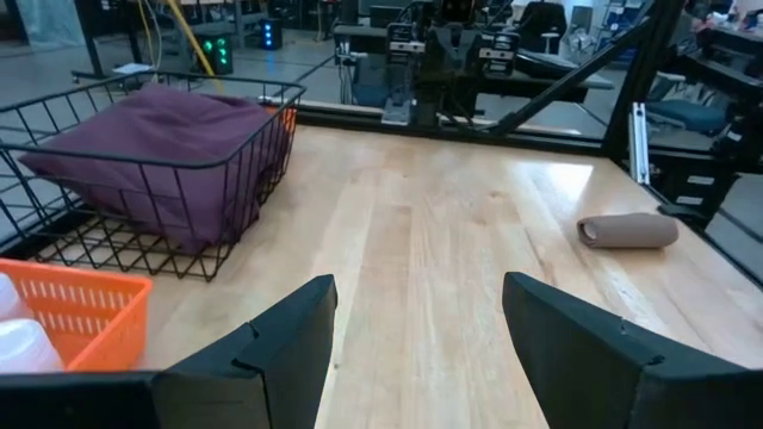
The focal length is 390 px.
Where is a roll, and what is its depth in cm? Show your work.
Location: (637, 230)
Endpoints: (577, 230), (677, 230)
Size in the image = 677 - 577 = 100 px
Actual size ≈ 11.1 cm
Depth = focal length · actual size / size in the image = 390 · 11.1 / 100 = 43.3 cm
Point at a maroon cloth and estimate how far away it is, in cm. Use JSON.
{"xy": [171, 125], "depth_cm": 42.1}
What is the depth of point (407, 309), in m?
0.334
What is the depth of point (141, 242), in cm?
38.0
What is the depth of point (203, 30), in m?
3.704
